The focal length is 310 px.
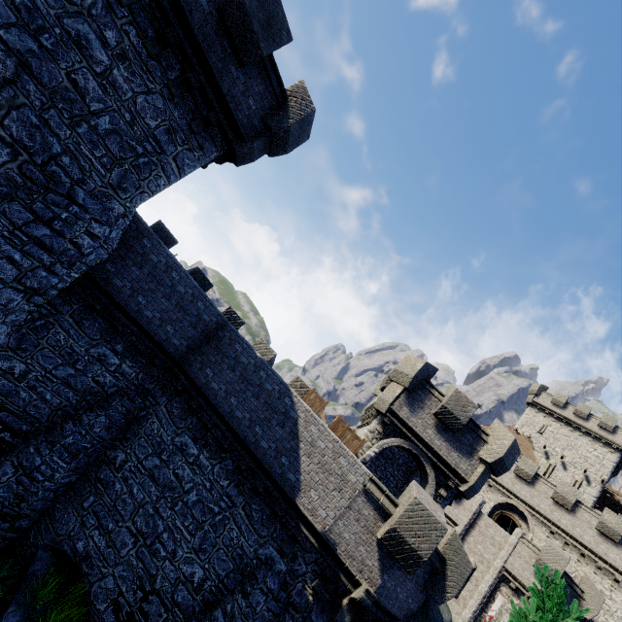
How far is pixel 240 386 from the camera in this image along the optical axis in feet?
40.7

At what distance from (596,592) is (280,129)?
110ft

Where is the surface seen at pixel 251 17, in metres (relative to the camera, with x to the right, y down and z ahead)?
(-1.64, -8.05, 8.52)

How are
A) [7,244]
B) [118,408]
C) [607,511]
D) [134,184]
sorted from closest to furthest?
1. [7,244]
2. [134,184]
3. [118,408]
4. [607,511]

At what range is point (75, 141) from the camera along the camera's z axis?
8.02 meters

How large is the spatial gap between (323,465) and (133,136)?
12.0m

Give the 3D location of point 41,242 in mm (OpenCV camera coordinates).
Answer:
(-6978, -1773, 8047)

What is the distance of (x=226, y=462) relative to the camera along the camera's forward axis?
11742mm

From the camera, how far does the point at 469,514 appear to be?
79.8 feet

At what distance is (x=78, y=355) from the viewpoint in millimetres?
11438

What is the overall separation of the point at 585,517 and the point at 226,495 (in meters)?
30.2

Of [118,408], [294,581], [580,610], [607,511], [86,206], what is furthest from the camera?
[607,511]

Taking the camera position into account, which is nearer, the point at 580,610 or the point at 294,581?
the point at 580,610

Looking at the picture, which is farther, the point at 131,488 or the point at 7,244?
the point at 131,488

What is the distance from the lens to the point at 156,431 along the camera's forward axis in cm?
1216

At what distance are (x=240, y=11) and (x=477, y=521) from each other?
3280 cm

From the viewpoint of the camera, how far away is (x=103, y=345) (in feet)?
38.6

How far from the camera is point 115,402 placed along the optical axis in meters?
12.0

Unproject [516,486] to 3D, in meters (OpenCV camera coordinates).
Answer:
(18.39, 15.70, 27.83)

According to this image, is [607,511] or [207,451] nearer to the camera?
[207,451]

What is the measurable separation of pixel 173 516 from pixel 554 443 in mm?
46521

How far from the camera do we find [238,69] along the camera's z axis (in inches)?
364

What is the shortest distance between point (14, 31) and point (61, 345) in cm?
887
